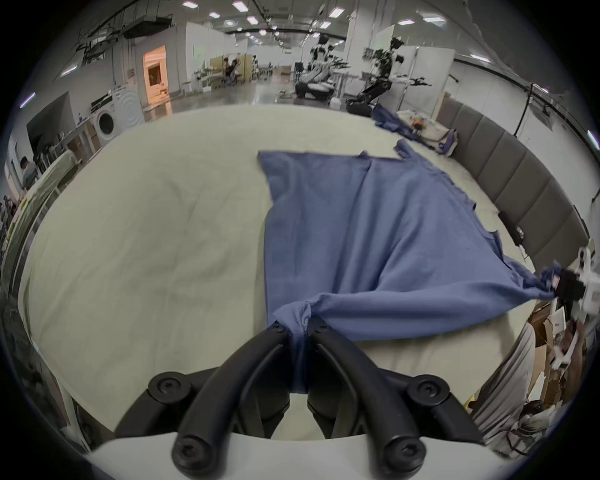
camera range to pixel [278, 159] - 33.8 centimeters
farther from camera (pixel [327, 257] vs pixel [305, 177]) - pixel [305, 177]
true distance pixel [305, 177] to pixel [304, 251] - 16.6 centimeters
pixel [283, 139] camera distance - 42.8 centimeters
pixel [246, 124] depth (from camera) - 49.1 centimeters
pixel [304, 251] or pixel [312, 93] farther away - pixel [312, 93]
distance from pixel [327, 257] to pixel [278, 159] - 24.5 centimeters
